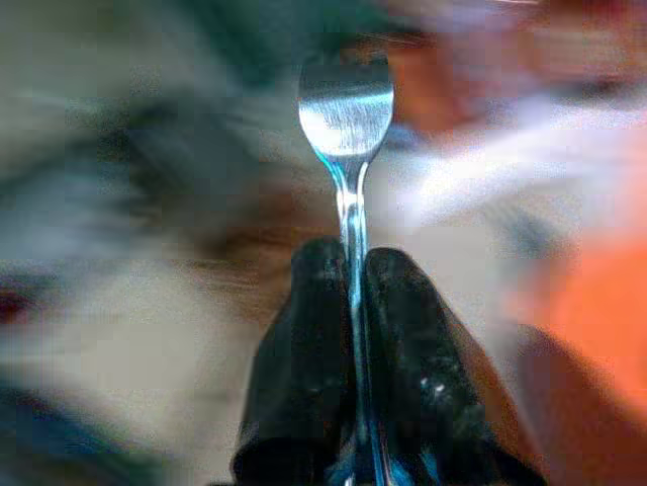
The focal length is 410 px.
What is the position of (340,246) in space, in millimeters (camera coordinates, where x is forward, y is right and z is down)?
(91, 4, 2)

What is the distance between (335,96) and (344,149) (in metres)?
0.016

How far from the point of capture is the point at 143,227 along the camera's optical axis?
845 millimetres

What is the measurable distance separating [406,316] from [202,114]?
0.998m

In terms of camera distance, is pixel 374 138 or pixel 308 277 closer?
pixel 308 277

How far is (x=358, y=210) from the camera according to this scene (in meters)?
0.103

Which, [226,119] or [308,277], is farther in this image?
[226,119]

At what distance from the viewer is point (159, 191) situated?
869 mm

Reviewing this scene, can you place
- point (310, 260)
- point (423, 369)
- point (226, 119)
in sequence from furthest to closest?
point (226, 119) → point (310, 260) → point (423, 369)

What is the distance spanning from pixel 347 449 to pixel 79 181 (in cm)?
99.3

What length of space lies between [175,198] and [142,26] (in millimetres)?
528

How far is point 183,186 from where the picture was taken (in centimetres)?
86.1

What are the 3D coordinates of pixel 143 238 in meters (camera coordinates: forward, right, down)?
(0.840, -0.370, -0.001)

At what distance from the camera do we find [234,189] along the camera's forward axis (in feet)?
2.726

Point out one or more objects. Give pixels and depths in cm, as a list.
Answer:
- metal fork (347, 106): 11.2 cm

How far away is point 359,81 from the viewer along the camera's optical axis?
11.5 centimetres

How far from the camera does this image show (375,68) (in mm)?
118

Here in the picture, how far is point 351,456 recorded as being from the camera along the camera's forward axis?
0.065m
